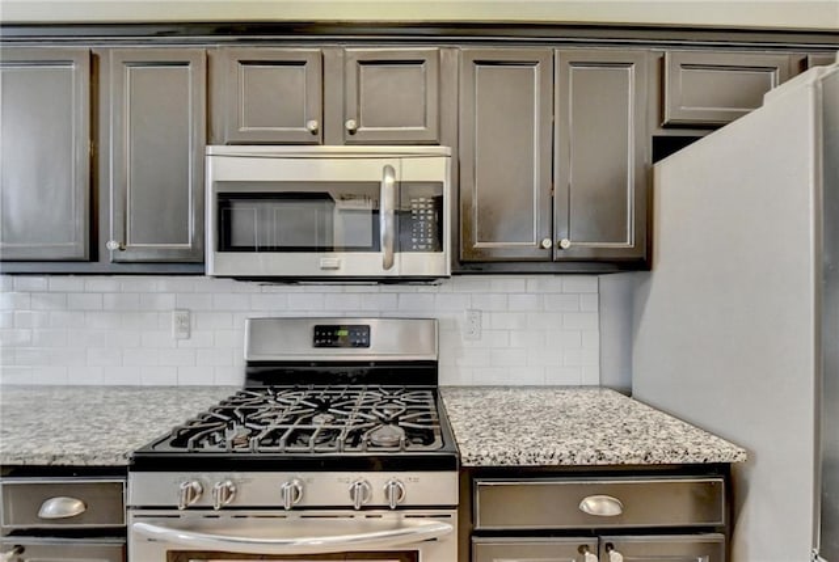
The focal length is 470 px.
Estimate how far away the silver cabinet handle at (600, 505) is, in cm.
118.1
